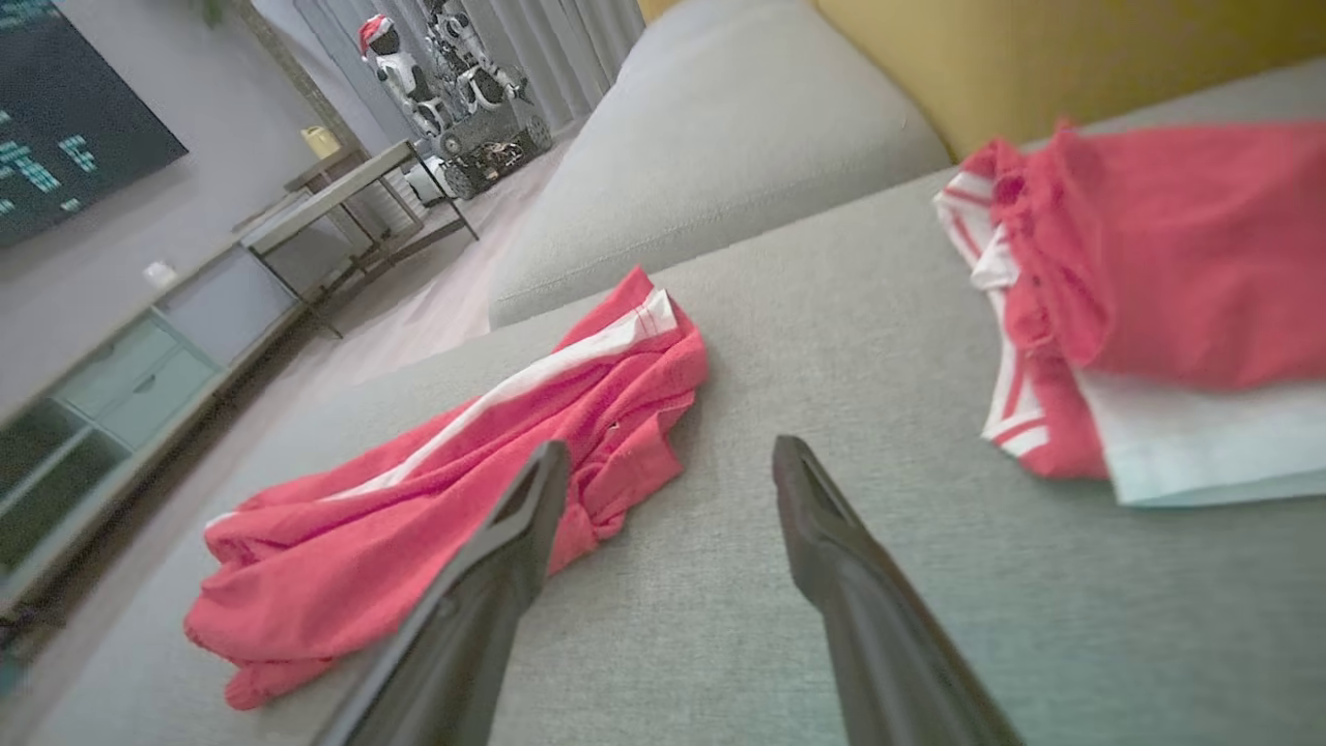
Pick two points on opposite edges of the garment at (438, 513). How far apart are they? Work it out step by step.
True size: about 25.9 cm
Edge pixels: (209, 650), (705, 355)
Size in pixels = sqrt((705 - 209)^2 + (650 - 355)^2) = 577 px
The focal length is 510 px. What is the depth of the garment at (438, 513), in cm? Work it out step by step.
Depth = focal length * true size / size in pixels = 510 * 25.9 / 577 = 22.9 cm
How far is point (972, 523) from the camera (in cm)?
15.6
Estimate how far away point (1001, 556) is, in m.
0.146
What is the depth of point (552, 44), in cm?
313.5
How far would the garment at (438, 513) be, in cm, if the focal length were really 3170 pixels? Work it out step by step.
Depth = focal length * true size / size in pixels = 3170 * 25.9 / 577 = 142.3 cm
